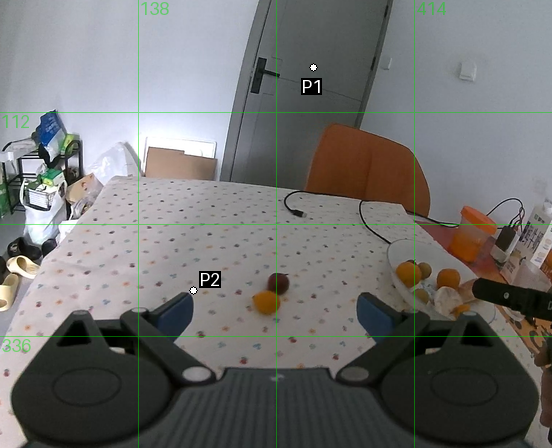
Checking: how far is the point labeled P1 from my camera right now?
1524 mm
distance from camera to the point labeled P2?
276 mm
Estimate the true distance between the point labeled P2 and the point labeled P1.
1685 mm
